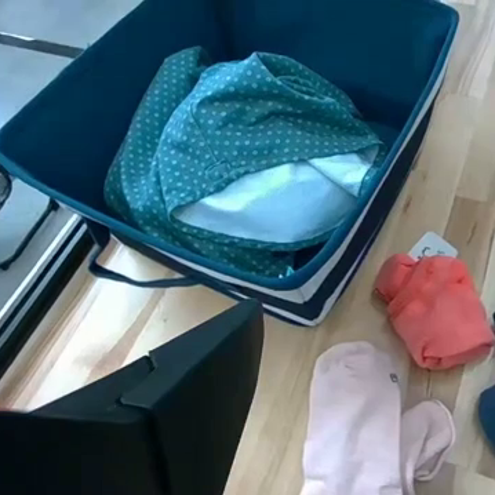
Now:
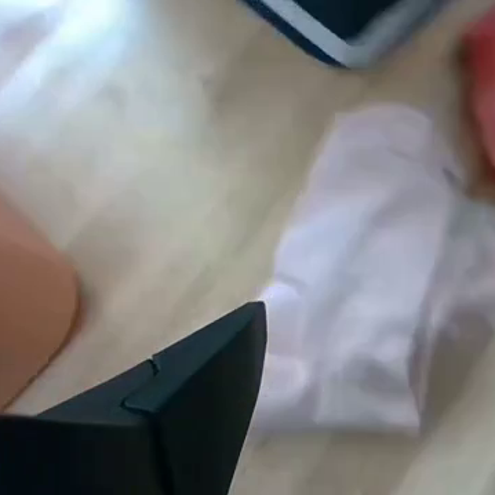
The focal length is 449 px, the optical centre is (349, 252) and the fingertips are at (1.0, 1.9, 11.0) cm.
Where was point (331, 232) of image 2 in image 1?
[334, 436]
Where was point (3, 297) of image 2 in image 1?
out of view
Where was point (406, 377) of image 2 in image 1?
out of view
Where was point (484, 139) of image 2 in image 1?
[407, 347]
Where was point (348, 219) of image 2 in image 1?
[342, 426]
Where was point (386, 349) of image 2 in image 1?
out of view
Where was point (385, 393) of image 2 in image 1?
out of view
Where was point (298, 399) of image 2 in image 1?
out of view
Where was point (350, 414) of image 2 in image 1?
out of view
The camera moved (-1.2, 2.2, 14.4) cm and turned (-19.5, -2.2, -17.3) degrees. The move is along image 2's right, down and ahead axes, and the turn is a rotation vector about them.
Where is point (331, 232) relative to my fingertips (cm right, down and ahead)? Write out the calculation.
In image 1: (334, 436)
Lens distortion: small, but the point shifts too little to triangulate reliably
Depth ≈ 19.9 cm
Right of the camera = (x − centre x) × depth / focal length = (331 − 349) × 19.9 / 449 = -0.8 cm
Down from the camera = (y − centre y) × depth / focal length = (232 − 252) × 19.9 / 449 = -0.9 cm
From the fingertips = (right, down, depth) − fingertips = (-0.8, -0.9, 19.9) − (1.0, 1.9, 11.0) = (-1.8, -2.8, 8.9) cm
Between the fingers? no
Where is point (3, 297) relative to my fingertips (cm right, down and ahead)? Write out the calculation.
In image 1: out of view, so can't triangulate
Depth ≈ 16.1 cm
Right of the camera ≈ -12.6 cm
Down from the camera ≈ 1.6 cm
From the fingertips = (right, down, depth) − fingertips = (-12.6, 1.6, 16.1) − (1.0, 1.9, 11.0) = (-13.6, -0.3, 5.1) cm
Between the fingers? no
